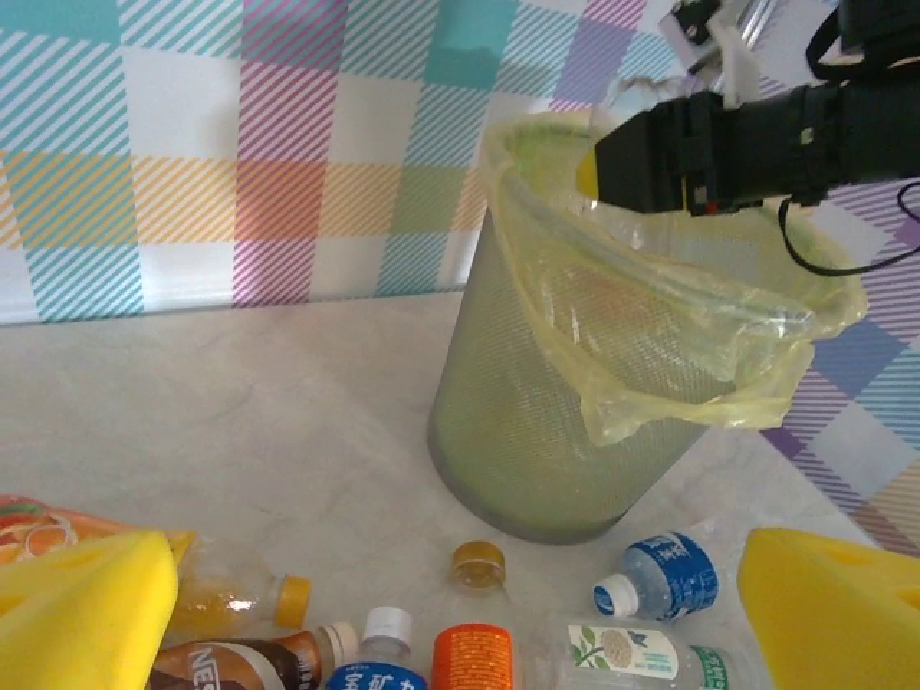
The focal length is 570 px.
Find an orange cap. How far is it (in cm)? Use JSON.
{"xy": [295, 588], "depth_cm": 35.9}
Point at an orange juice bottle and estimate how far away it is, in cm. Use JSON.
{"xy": [477, 657], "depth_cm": 34.4}
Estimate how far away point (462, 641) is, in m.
0.354
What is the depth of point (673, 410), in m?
0.336
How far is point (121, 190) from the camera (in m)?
0.488
